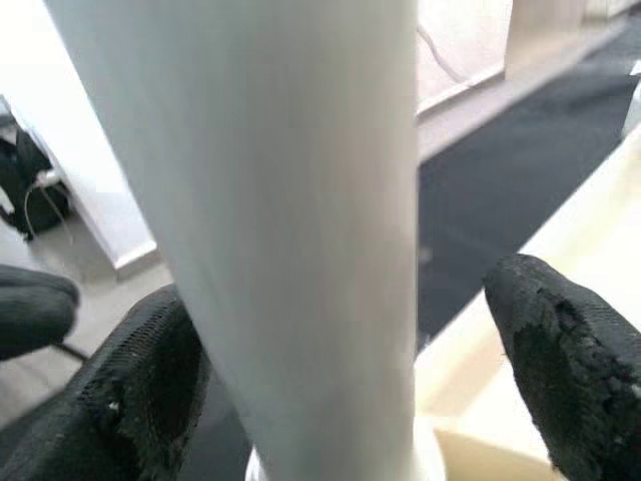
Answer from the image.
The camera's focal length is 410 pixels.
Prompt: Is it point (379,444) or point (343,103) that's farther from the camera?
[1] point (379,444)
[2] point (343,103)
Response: 1

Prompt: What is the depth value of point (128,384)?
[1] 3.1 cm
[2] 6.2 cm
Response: 2

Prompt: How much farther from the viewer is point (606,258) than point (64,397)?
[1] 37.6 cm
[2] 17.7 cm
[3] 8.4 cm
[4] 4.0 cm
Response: 2

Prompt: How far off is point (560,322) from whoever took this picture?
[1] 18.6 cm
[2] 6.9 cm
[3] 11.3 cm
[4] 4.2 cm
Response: 2

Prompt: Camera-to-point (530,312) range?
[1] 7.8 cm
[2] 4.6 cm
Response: 1

